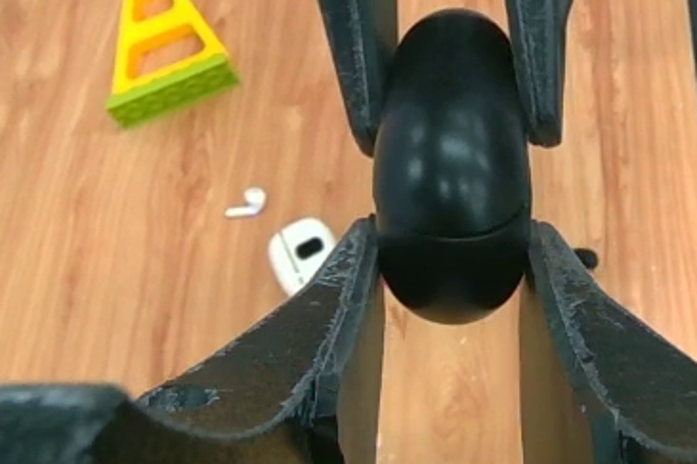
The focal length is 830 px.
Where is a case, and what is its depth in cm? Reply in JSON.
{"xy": [453, 165], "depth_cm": 12.0}
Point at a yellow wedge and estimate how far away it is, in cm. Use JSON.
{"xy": [165, 50], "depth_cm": 66.0}
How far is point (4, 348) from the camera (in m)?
0.565
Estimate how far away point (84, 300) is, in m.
0.572
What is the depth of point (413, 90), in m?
0.133
